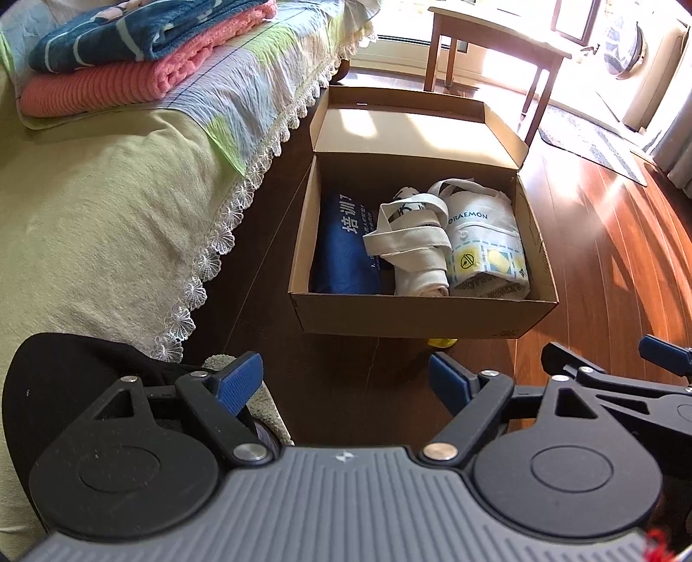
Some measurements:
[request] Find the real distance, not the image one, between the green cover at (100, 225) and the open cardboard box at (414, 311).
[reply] They're about 33.9 centimeters apart.
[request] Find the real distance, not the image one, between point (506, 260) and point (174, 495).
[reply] They're about 38.9 centimeters apart.
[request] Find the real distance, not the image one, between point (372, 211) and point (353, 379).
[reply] They're about 27.7 centimeters apart.
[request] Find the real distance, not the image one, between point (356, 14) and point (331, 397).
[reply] They're about 102.8 centimeters apart.
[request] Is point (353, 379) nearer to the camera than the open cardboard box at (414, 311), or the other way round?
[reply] That would be the open cardboard box at (414, 311).
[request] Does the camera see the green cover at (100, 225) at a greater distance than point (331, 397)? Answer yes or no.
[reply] No
